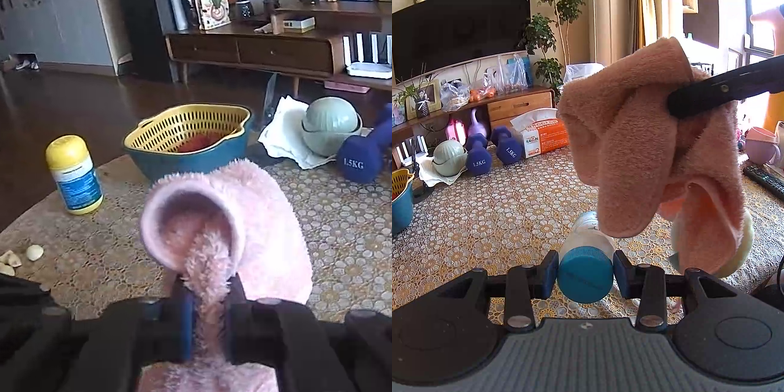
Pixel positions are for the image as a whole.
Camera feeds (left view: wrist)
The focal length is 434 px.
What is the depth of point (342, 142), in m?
0.600
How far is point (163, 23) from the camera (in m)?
2.616
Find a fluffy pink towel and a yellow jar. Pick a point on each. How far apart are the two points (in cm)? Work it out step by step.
Fluffy pink towel: at (235, 235), depth ~ 13.4 cm
Yellow jar: at (74, 174), depth ~ 59.2 cm
Gap across the image ~ 20.1 cm
Depth gap = 59.2 - 13.4 = 45.8 cm
Distance = sqrt(gap across the image**2 + depth gap**2) = sqrt(20.1**2 + 45.8**2) = 50.0 cm
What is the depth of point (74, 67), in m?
3.728
